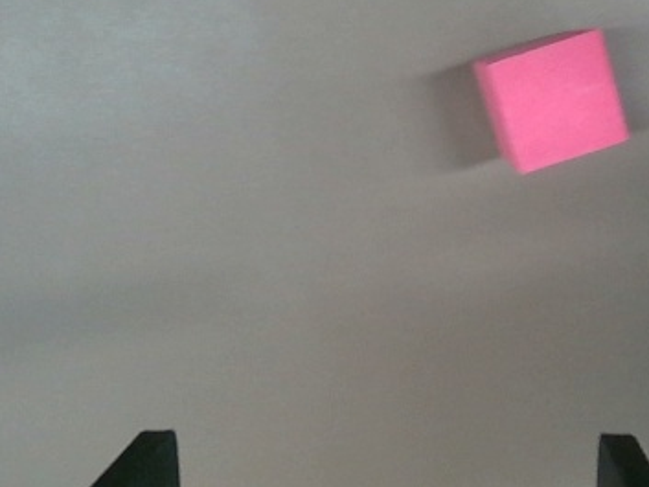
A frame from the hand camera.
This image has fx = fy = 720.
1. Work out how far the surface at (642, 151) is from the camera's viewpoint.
Close to 40.2 centimeters.
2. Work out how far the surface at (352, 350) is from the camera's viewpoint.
Close to 45.3 centimeters.
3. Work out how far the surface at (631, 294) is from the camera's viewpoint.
Close to 42.8 centimeters.
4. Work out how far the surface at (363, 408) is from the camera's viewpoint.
Close to 46.4 centimeters.
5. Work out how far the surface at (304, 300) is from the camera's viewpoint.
Close to 44.6 centimeters.
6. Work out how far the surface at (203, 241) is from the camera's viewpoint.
Close to 44.1 centimeters.
